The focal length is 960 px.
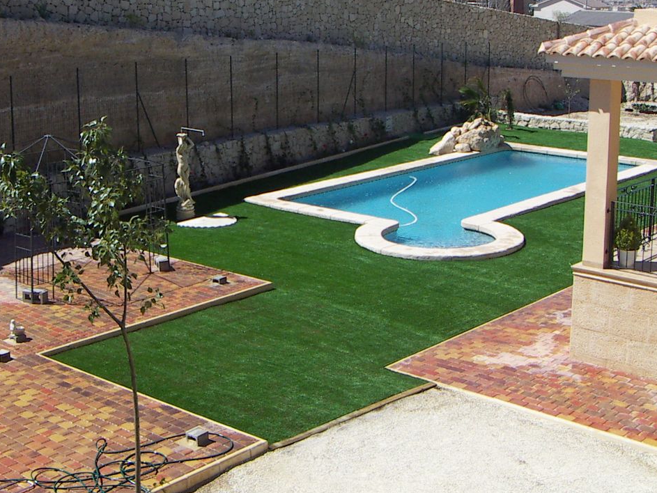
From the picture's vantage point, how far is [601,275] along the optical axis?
42.7 feet

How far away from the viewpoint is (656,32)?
1285 cm

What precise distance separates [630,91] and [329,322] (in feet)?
93.2

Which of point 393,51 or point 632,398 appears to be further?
point 393,51

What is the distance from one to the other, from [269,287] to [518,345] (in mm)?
4492

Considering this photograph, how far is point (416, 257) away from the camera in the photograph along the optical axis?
59.8 feet

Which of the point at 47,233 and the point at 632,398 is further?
the point at 632,398

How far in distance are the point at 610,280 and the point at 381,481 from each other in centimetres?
463

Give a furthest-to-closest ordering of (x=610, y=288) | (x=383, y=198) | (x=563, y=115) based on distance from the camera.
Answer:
(x=563, y=115) → (x=383, y=198) → (x=610, y=288)

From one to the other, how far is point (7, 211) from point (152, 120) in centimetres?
1673

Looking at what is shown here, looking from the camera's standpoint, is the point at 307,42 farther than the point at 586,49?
Yes

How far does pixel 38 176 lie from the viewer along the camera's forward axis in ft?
25.1

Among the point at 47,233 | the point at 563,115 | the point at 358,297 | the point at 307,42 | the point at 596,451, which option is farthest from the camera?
the point at 563,115

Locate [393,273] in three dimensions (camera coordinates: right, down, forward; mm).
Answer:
(1165, 483, 17461)

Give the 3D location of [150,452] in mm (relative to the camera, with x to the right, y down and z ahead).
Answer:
(-1988, 2296, 10618)

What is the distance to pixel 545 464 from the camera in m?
10.7

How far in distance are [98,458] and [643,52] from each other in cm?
817

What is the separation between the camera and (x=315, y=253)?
1870cm

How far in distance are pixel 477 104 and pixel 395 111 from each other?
115 inches

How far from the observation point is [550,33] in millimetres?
41405

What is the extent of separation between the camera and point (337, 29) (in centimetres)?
3128

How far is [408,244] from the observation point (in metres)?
19.8

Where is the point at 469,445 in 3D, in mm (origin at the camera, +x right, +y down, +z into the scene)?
(1597, 2274, 11105)
